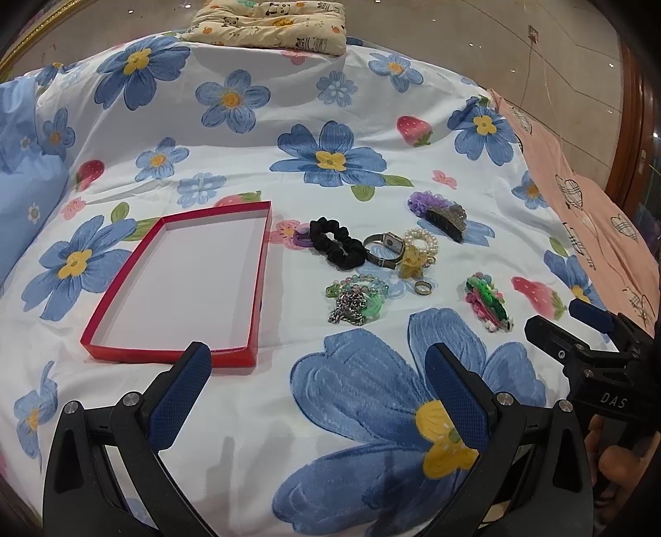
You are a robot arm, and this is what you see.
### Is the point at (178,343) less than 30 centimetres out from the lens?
yes

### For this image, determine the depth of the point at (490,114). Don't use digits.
fifty-six centimetres

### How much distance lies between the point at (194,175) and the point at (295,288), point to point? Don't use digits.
forty centimetres

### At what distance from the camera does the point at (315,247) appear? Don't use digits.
thirty-four centimetres

